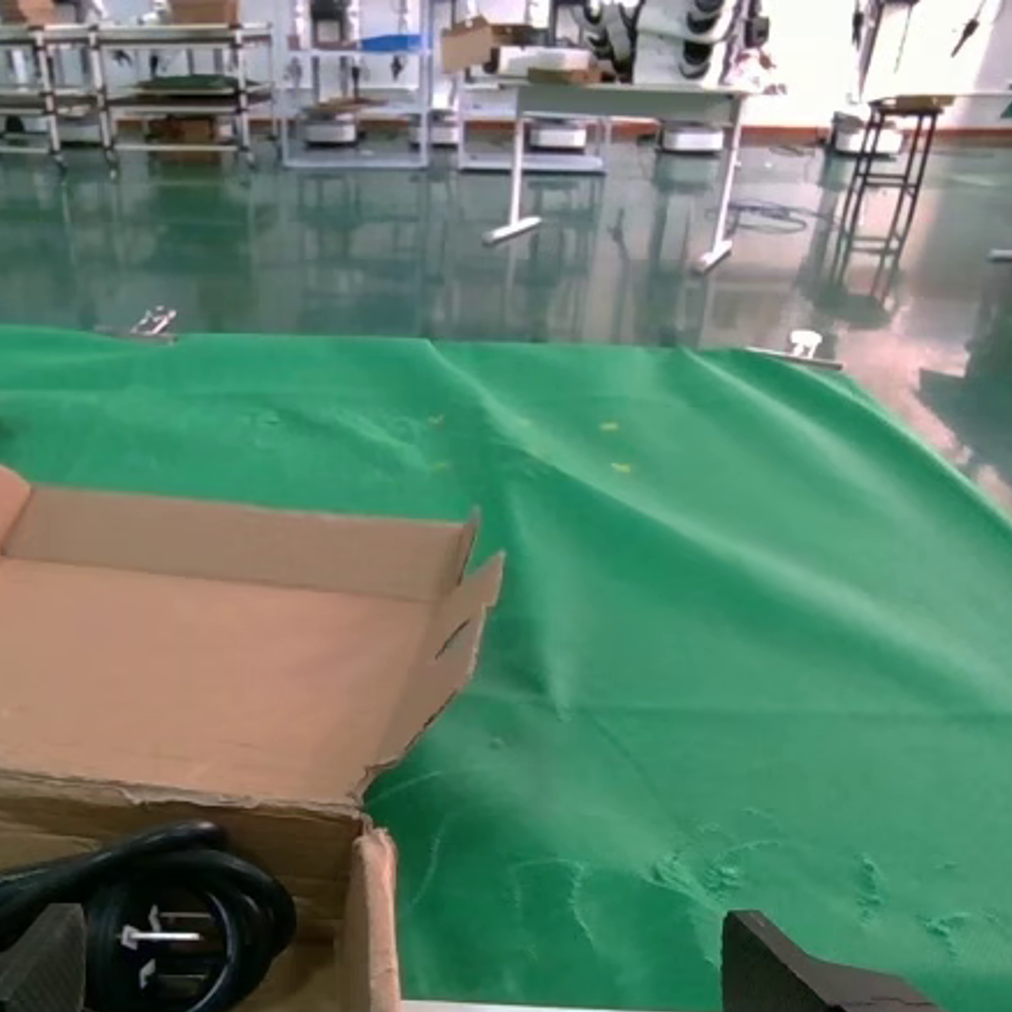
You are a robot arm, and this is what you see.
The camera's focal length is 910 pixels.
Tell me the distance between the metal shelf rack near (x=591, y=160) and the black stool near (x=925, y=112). 1342 mm.
